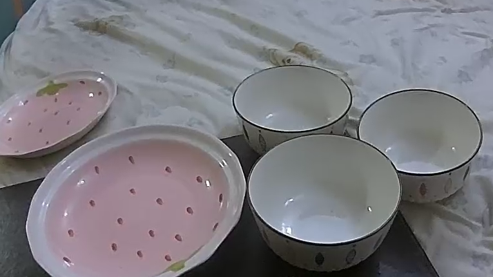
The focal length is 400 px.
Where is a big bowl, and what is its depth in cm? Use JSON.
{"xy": [284, 102], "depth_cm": 41.1}
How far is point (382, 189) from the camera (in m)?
0.285
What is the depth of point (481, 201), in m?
0.291
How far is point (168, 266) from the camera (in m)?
0.305
